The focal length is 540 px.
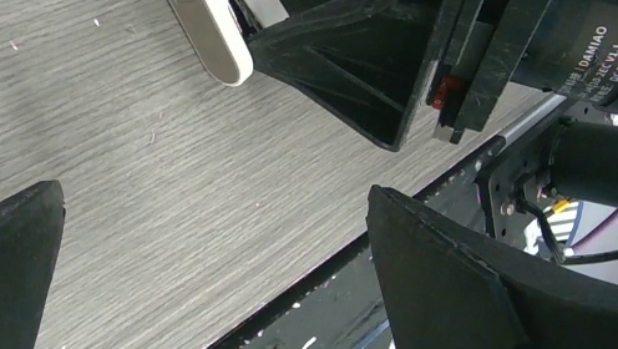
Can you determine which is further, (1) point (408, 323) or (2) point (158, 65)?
(2) point (158, 65)

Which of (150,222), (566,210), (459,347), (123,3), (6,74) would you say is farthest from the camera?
(566,210)

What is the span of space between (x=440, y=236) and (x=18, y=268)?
8.8 centimetres

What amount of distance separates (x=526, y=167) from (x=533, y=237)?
7.1cm

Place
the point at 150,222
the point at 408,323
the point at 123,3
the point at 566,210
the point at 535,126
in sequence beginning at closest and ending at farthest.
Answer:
the point at 408,323 → the point at 123,3 → the point at 150,222 → the point at 535,126 → the point at 566,210

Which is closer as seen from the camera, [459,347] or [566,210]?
[459,347]

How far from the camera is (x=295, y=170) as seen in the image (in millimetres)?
299

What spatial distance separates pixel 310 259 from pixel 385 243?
185 mm

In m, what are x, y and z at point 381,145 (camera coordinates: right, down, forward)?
(0.028, -0.012, 0.222)

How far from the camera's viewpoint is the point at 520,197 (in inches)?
17.67

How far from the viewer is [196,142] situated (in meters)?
0.251

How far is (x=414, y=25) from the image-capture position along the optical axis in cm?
18.2

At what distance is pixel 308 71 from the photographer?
22.5cm

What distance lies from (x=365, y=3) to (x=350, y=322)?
232 mm

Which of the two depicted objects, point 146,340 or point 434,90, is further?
point 146,340

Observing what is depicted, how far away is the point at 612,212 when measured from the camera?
59.4 centimetres

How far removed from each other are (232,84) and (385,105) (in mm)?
72

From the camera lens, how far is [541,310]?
0.077m

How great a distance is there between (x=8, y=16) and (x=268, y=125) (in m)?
0.137

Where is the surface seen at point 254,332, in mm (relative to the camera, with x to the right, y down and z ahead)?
(-31, 87, 304)

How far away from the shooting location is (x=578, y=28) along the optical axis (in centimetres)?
17.5

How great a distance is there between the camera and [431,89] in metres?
0.213

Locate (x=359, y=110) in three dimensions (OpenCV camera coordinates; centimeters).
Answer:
(2.0, -2.6, 22.3)
